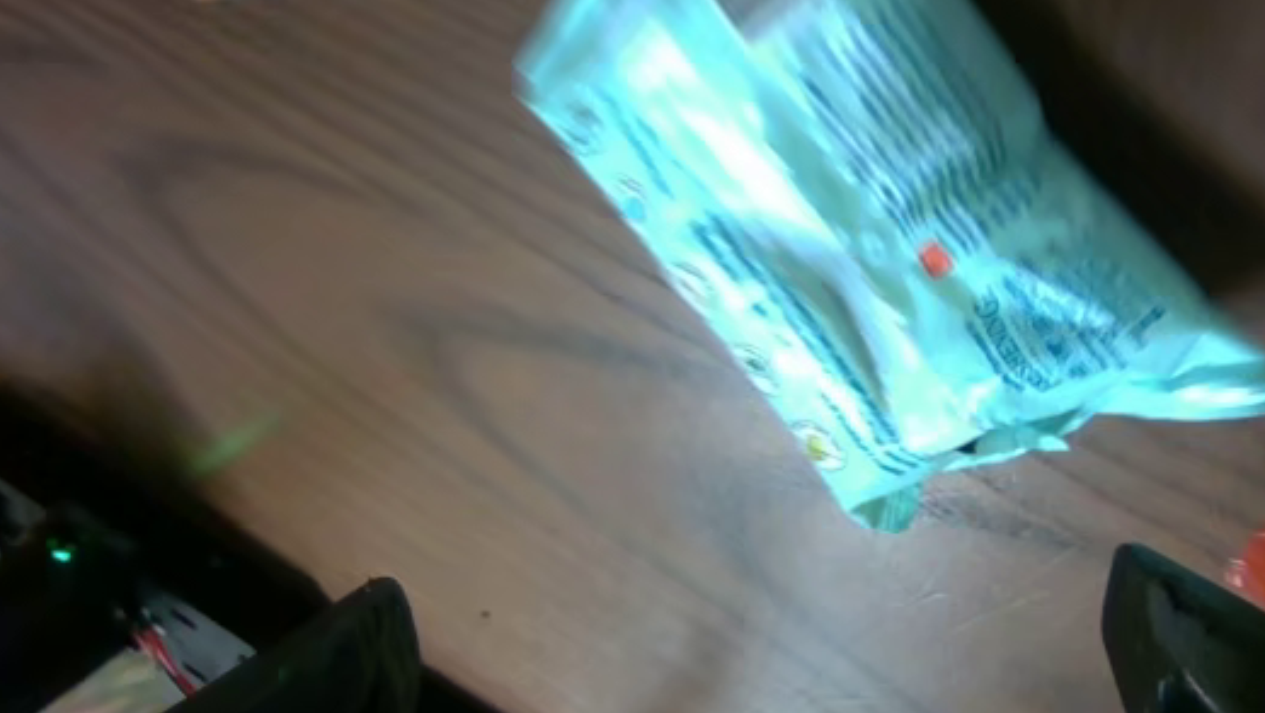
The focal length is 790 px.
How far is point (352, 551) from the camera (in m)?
0.297
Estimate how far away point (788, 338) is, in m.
0.138
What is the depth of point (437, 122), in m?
0.189
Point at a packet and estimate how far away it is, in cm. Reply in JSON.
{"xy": [779, 90], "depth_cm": 11.9}
